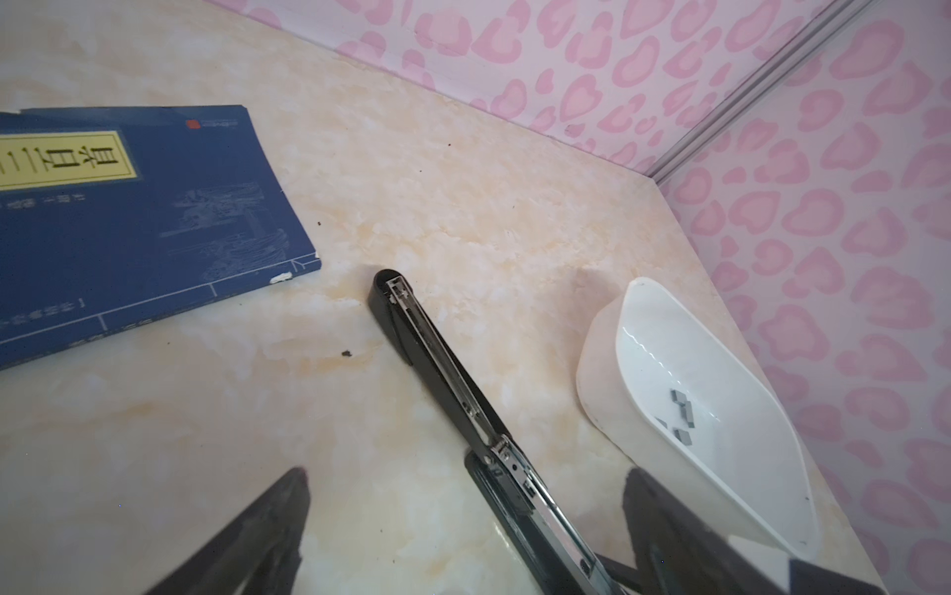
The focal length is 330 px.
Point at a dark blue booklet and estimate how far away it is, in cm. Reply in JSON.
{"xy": [150, 221], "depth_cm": 20.1}
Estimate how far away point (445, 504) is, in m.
0.219
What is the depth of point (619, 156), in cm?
68.3
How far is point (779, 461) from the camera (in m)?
0.340
